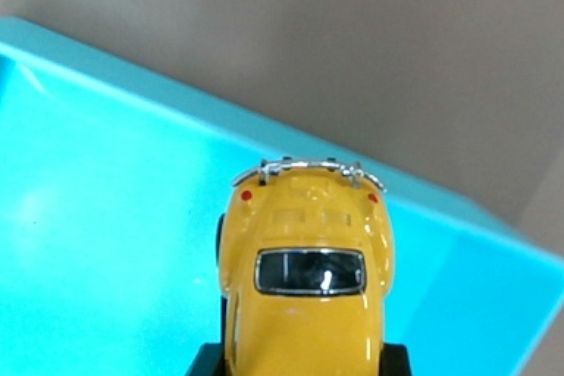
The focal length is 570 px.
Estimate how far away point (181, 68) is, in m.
0.31
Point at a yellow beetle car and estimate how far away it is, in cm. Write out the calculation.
Location: (306, 253)
Edge pixels: (224, 332), (382, 334)
Span in the image = √((382 - 224)² + (334 - 332)²) = 158 px
Actual span ≈ 4.0 cm
Distance from the camera = focal length · actual span / span in the image = 570 · 4.0 / 158 = 14.4 cm
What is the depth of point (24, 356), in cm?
34.1
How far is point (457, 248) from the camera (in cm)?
38.0
